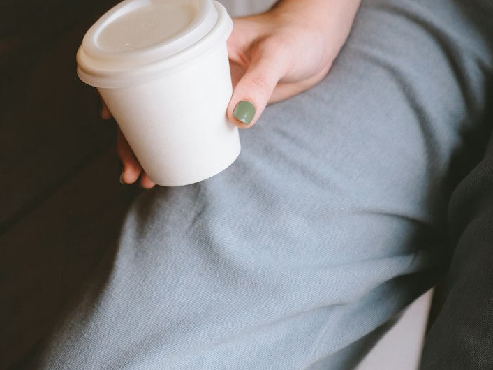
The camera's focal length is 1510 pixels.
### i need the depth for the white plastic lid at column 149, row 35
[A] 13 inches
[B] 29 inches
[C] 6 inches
B

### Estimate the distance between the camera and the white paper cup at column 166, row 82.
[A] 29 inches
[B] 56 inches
A

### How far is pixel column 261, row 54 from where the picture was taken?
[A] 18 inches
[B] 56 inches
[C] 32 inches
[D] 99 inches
C

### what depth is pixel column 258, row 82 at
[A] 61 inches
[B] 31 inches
B

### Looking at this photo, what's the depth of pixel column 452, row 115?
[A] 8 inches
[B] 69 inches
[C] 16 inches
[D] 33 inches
D

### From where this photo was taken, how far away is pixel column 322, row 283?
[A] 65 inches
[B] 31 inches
B

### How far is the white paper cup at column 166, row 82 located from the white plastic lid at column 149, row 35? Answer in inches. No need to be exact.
1 inch.

